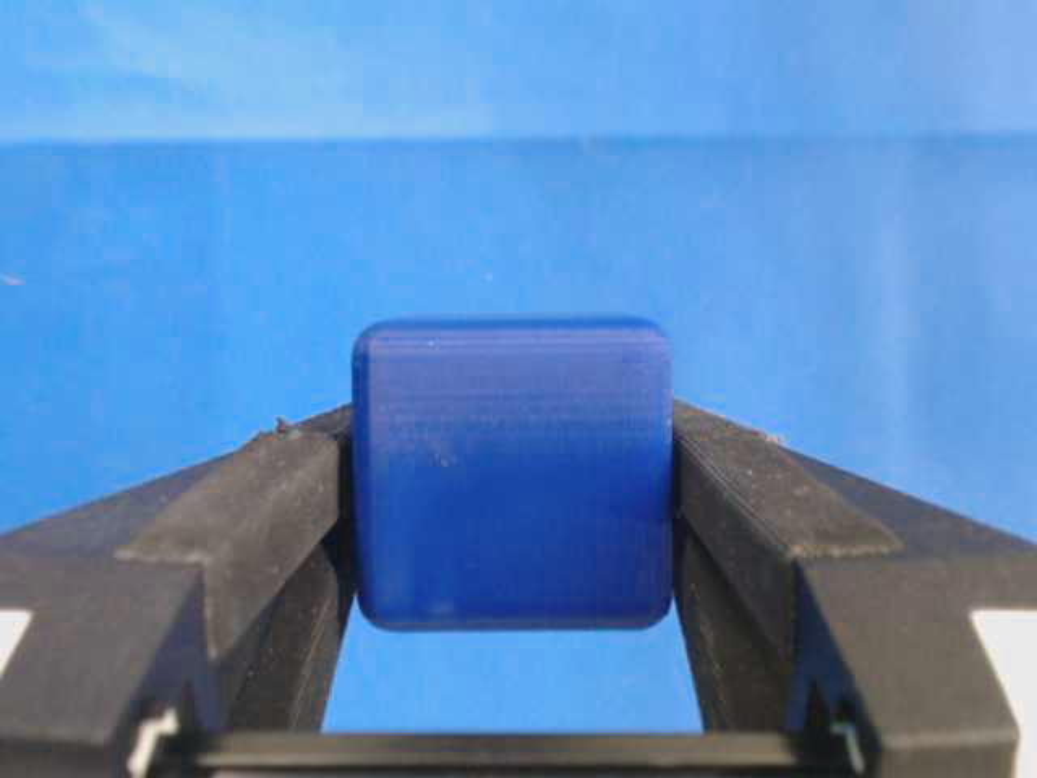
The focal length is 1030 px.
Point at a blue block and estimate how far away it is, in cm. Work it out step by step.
Pixel: (514, 470)
Endpoints: (354, 475), (673, 472)
Size in pixels = √((673 - 354)² + (475 - 472)²) = 319 px
Real size ≈ 4.1 cm
Distance = focal length · real size / size in pixels = 1030 · 4.1 / 319 = 13.2 cm
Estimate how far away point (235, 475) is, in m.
0.119
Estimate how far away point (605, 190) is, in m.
0.293
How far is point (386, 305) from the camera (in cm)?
29.6
